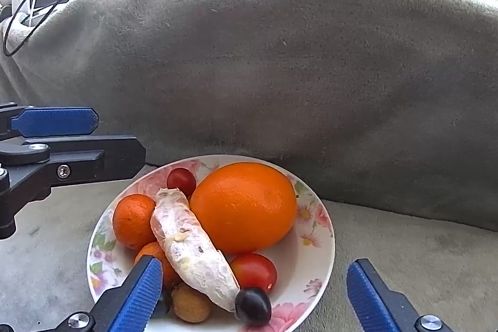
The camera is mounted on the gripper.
in this photo, which way does the floral white plate near <312, 264> have to slide to end up at the small brown fruit near <192, 303>: right or left?

left

Relative position in the image: is the peeled pale fruit segment near <197, 249> right or left of the floral white plate near <312, 264>?

left

is the peeled pale fruit segment near <197, 249> less than 0.07 m across

yes

Picture-wise, is the peeled pale fruit segment near <197, 249> up or down from the dark grape near <252, 305>?

up

